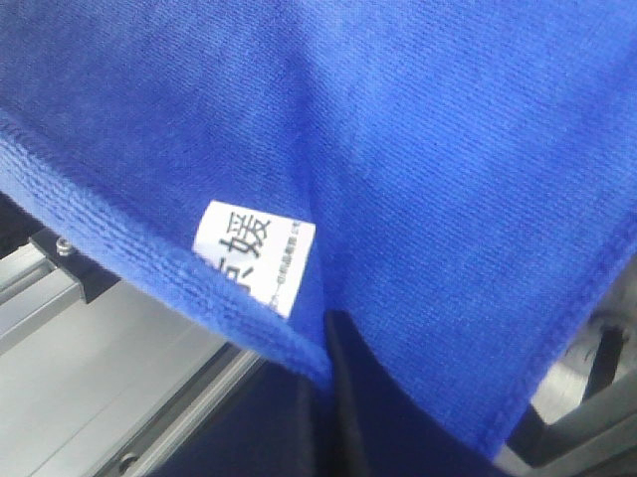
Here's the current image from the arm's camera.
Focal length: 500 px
Along the camera's viewing axis, the spot at pixel (309, 366) is 9.0 cm out.
The camera sees the spot at pixel (36, 400) at a depth of 48.1 cm.
The depth at the spot at pixel (573, 431) is 25.5 cm.
Comparing the spot at pixel (275, 364) with the spot at pixel (594, 408), the nearer to the camera is the spot at pixel (275, 364).
By my estimate, the spot at pixel (20, 452) is 45.0 cm from the camera.
